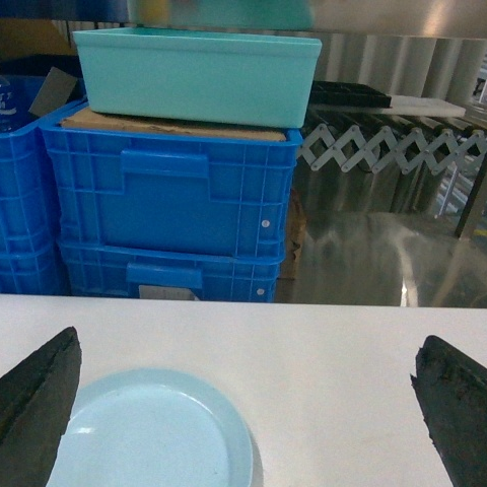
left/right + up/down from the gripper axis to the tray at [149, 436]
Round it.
7 cm to the left, 26 cm down

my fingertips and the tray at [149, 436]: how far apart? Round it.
31 cm

